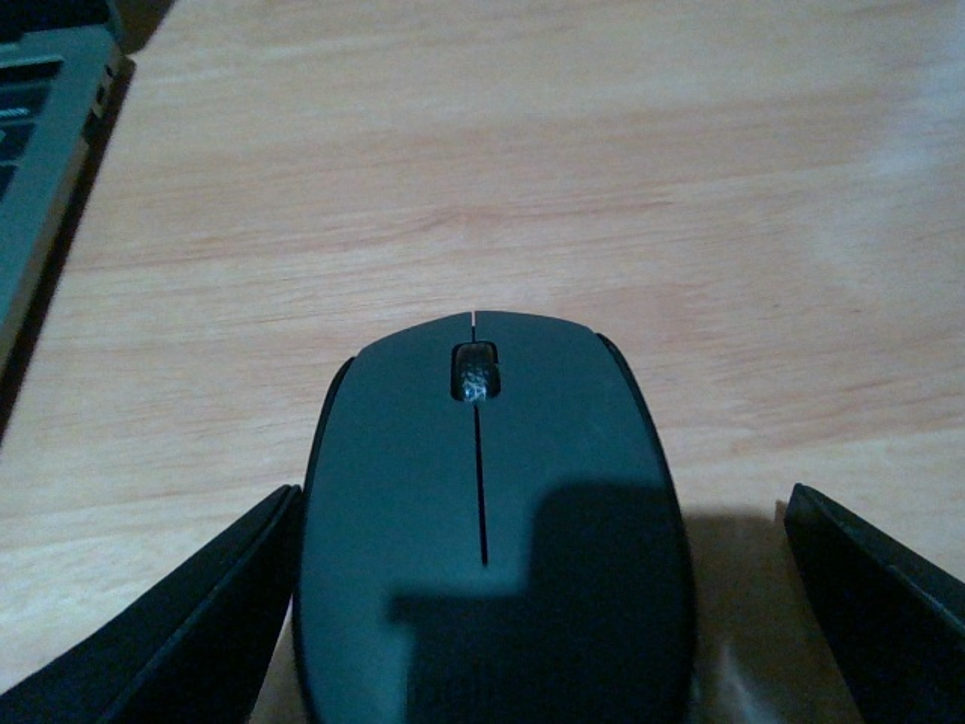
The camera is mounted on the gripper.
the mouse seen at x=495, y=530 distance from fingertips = 20 mm
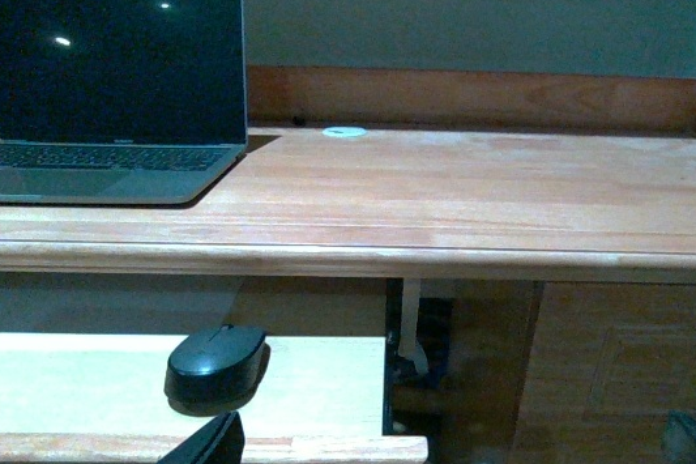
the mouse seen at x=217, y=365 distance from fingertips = 274 mm
